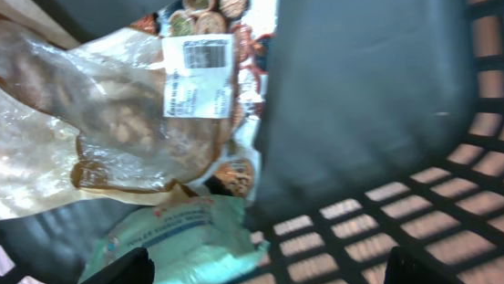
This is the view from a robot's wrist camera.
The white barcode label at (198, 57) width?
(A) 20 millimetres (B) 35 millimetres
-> B
